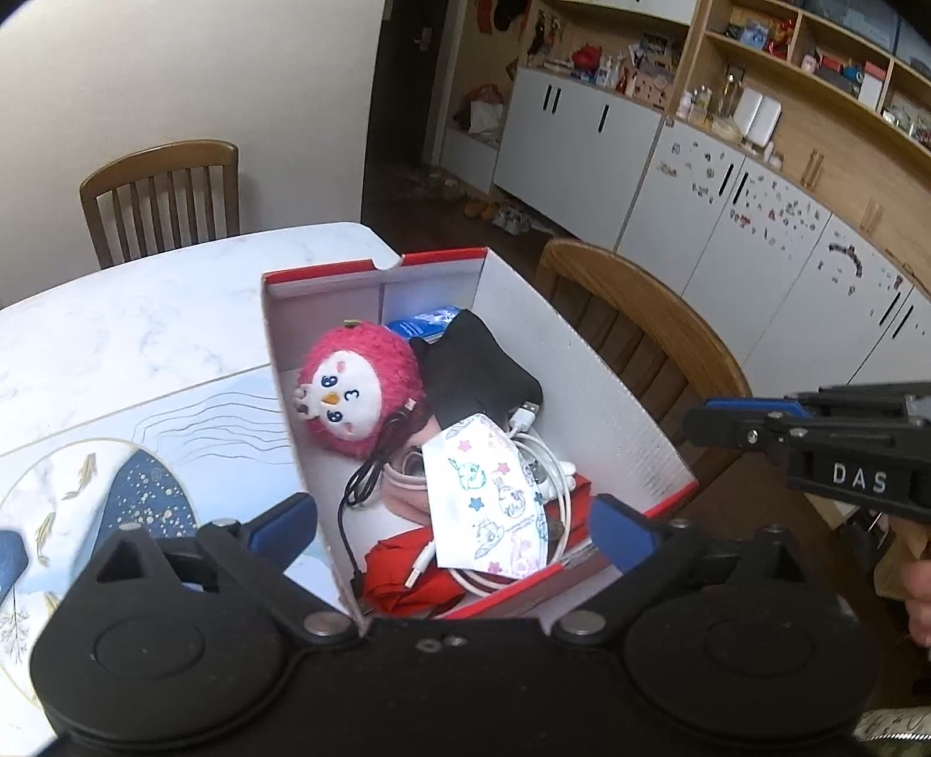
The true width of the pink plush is 0.09 meters.
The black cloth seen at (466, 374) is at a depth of 0.29 meters.
